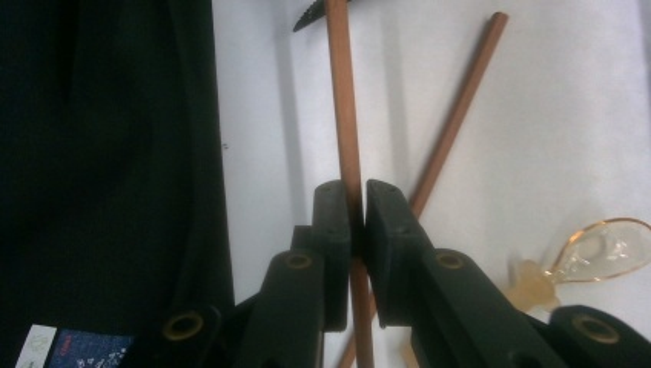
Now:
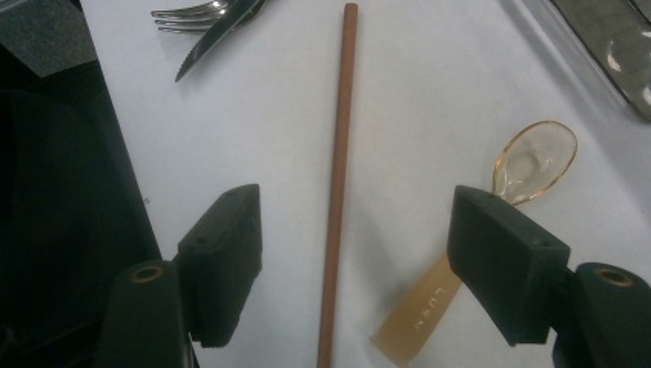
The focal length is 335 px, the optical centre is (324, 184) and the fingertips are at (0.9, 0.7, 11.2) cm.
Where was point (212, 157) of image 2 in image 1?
[304, 125]
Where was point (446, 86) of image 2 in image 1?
[556, 141]
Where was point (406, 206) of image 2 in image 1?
[470, 242]
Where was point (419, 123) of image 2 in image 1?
[515, 169]
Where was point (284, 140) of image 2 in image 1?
[380, 136]
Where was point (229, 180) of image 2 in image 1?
[314, 156]
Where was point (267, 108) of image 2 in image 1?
[375, 95]
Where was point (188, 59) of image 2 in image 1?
[314, 9]
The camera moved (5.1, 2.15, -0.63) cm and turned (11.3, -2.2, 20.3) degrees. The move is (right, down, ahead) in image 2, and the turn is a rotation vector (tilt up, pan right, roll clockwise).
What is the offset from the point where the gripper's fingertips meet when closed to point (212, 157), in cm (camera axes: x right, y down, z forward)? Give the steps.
In image 1: (304, 125)
Lens distortion: small
With the camera's turn undone = (304, 125) rotated by (-11.3, 2.2, -20.3) degrees = (309, 199)
Disparity in x = 309 - 212 = 97 px
Pixels from centre = 309 - 324 = -15 px
Depth = (focal length × move right - pixels from centre × move ahead) / disparity = (335 × 5.1 - (-15) × (-0.63)) / 97 = (1708.5 - 9.45) / 97 = 1699.05 / 97 = 17.5 cm
Right of the camera = (x - centre x) × depth / focal length = (212 - 324) × 17.5 / 335 = -5.9 cm
Down from the camera = (y - centre y) × depth / focal length = (157 - 184) × 17.5 / 335 = -1.4 cm
Offset = (right, down, depth) - fingertips = (-5.9, -1.4, 17.5) - (0.9, 0.7, 11.2) = (-6.8, -2.1, 6.3) cm
Would the fingertips close on that exact spot? no
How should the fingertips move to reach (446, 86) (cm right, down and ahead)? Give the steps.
In image 1: (556, 141)
Lens distortion: small
With the camera's turn undone = (556, 141) rotated by (-11.3, 2.2, -20.3) degrees = (550, 126)
Disparity in x = 550 - 446 = 104 px
Pixels from centre = 550 - 324 = 226 px
Depth = (focal length × move right - pixels from centre × move ahead) / disparity = (335 × 5.1 - 226 × (-0.63)) / 104 = (1708.5 - (-142.38)) / 104 = 1850.88 / 104 = 17.8 cm
Right of the camera = (x - centre x) × depth / focal length = (446 - 324) × 17.8 / 335 = 6.5 cm
Down from the camera = (y - centre y) × depth / focal length = (86 - 184) × 17.8 / 335 = -5.2 cm
Offset = (right, down, depth) - fingertips = (6.5, -5.2, 17.8) - (0.9, 0.7, 11.2) = (5.6, -5.9, 6.6) cm
Would the fingertips close on that exact spot? no
